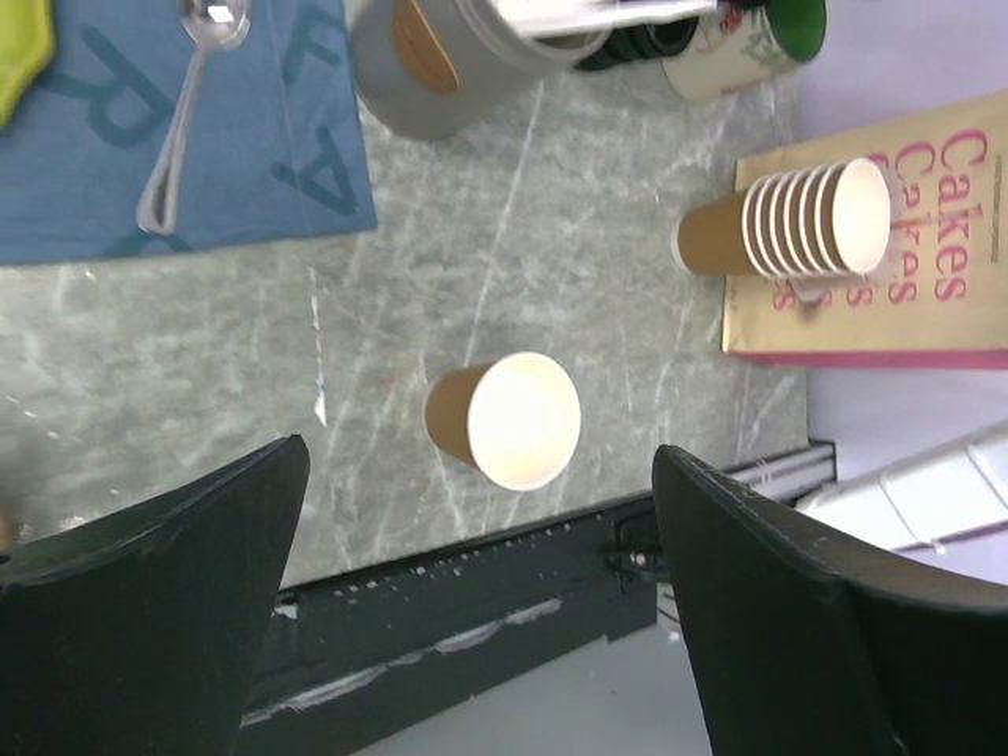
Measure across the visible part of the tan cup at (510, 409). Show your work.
Real size: about 8.5 cm
Edges: (475, 466), (545, 356)
Size in pixels = sqrt((545 - 475)^2 + (466 - 356)^2) = 130 px
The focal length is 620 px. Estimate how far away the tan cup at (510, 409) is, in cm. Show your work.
Distance = focal length * real size / size in pixels = 620 * 8.5 / 130 = 40.5 cm
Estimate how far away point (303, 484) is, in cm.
15.0
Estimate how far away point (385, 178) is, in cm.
43.6
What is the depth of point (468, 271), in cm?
47.6
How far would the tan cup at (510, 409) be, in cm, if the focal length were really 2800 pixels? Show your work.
Distance = focal length * real size / size in pixels = 2800 * 8.5 / 130 = 183.1 cm
